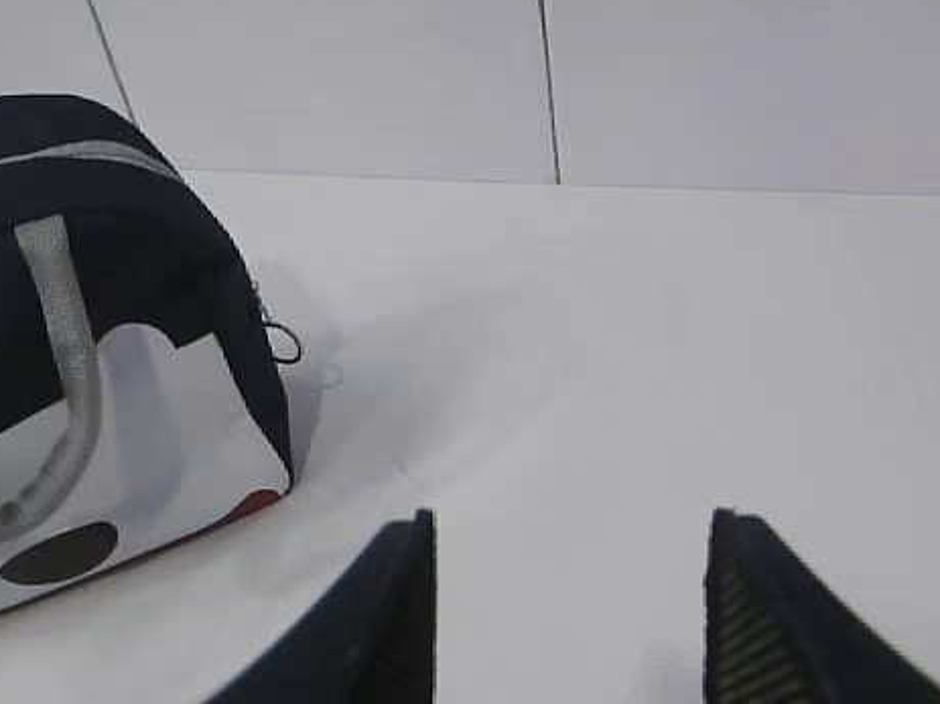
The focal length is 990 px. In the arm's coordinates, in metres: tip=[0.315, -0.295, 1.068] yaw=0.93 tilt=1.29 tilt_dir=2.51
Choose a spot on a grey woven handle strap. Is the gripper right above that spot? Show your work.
Grey woven handle strap: at (45, 238)
Where the gripper would land: below the picture
Gap right in the picture ≈ -0.214 m
Gap up in the picture ≈ 0.281 m
Picture right, in the arm's axes = (cos(yaw), sin(yaw)) = (cos(0.93), sin(0.93)) = (0.598, 0.802)
Picture up, in the arm's axes = (-sin(yaw), cos(yaw)) = (-0.802, 0.598)
Move = gap right × picture right + gap up × picture up = -0.214 × (0.598, 0.802) + 0.281 × (-0.802, 0.598) = (-0.353, -0.004) m
New position = tip + move = (0.315, -0.295) + (-0.353, -0.004) = (-0.038, -0.299) m
Length of the move = √((-0.353)² + (-0.004)²) = 0.353 m
Lined up (within 0.02 m)? 0.353 ≥ 0.02, so no
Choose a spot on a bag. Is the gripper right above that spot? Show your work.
Bag: at (104, 406)
Where the gripper would land: below the picture
Gap right in the picture ≈ -0.217 m
Gap up in the picture ≈ 0.273 m
Picture right, in the arm's axes = (cos(yaw), sin(yaw)) = (cos(0.93), sin(0.93)) = (0.598, 0.802)
Picture up, in the arm's axes = (-sin(yaw), cos(yaw)) = (-0.802, 0.598)
Move = gap right × picture right + gap up × picture up = -0.217 × (0.598, 0.802) + 0.273 × (-0.802, 0.598) = (-0.349, -0.011) m
New position = tip + move = (0.315, -0.295) + (-0.349, -0.011) = (-0.034, -0.306) m
Length of the move = √((-0.349)² + (-0.011)²) = 0.349 m
Lined up (within 0.02 m)? 0.349 ≥ 0.02, so no
